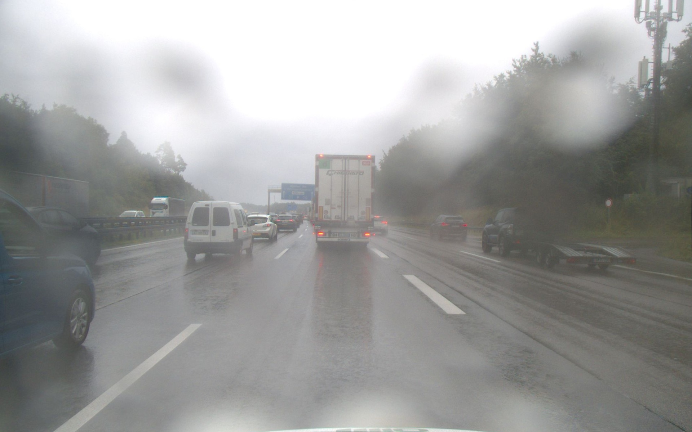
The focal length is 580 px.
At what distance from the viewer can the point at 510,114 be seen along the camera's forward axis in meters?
64.2

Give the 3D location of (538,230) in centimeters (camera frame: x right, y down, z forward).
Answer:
(678, 63, 2110)

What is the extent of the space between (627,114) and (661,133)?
9826mm

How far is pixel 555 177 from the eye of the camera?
47.4 metres

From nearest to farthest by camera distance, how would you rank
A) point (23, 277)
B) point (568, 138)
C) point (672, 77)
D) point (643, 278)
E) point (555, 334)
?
point (23, 277), point (555, 334), point (643, 278), point (568, 138), point (672, 77)

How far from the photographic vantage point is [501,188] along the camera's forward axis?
2659 inches

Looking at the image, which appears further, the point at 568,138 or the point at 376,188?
the point at 568,138

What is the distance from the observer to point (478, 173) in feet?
260

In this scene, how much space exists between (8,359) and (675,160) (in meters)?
59.4

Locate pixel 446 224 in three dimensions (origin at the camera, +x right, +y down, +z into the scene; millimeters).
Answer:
(5927, 694, 36485)

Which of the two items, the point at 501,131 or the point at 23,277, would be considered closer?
the point at 23,277

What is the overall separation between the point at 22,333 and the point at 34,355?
0.61 m

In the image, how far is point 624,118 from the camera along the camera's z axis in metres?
61.5

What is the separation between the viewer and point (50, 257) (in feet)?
18.8

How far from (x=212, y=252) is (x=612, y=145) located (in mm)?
46768

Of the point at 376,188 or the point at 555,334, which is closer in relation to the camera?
the point at 555,334

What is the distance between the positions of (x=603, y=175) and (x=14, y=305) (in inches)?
2263

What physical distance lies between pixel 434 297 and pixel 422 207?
14.4 meters

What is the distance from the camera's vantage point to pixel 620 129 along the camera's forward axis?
2411 inches

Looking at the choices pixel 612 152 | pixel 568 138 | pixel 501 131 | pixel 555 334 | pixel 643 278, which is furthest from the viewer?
pixel 501 131

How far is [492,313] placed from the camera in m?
9.17

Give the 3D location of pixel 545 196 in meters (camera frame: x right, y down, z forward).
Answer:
(19.28, -1.54, 57.93)

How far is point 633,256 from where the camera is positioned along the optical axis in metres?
15.9
